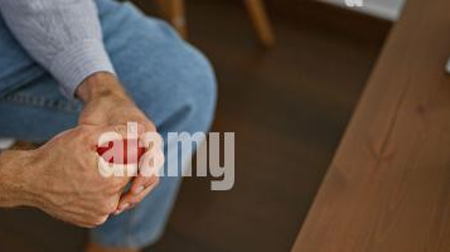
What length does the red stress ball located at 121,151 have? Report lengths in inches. 2.3 in
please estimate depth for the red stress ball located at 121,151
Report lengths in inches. 46.0 in
